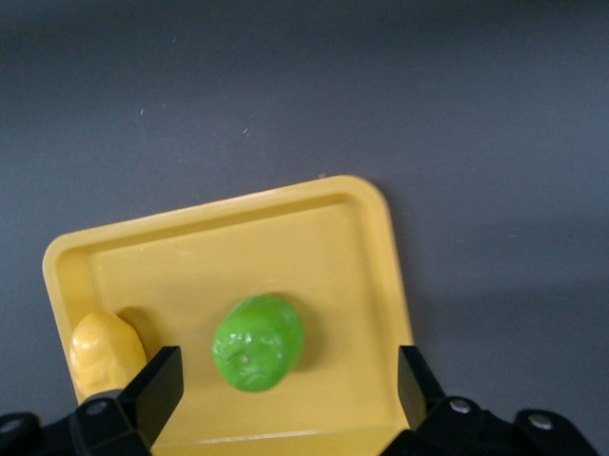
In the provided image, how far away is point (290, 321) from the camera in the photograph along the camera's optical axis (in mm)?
319

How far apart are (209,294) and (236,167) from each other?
126 millimetres

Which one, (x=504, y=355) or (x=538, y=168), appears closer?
(x=538, y=168)

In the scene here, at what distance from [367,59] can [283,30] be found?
0.259 ft

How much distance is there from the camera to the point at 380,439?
34.2 cm

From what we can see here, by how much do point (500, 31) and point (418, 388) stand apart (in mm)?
304

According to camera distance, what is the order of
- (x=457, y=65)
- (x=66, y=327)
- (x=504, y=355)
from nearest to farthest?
(x=457, y=65) < (x=504, y=355) < (x=66, y=327)

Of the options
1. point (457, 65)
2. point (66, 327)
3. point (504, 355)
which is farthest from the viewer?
point (66, 327)

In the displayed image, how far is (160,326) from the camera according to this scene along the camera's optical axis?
0.374m

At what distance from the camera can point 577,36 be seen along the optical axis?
11.40 inches

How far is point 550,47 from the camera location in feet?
0.961

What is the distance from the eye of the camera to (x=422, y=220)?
32.4cm

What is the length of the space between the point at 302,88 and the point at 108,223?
0.768 ft

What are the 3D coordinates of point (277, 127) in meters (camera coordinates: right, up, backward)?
(-0.027, 0.092, -0.333)

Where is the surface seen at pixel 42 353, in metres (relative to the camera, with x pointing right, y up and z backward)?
(-0.290, -0.137, -0.400)

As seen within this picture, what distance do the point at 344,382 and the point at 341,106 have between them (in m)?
0.256

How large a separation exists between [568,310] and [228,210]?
30.6cm

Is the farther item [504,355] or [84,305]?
[84,305]

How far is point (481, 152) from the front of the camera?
0.310 m

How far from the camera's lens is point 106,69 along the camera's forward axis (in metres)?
0.350

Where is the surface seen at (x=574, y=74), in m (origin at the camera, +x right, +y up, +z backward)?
(0.215, 0.125, -0.293)

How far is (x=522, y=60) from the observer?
297 mm

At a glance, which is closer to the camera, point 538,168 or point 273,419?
point 538,168
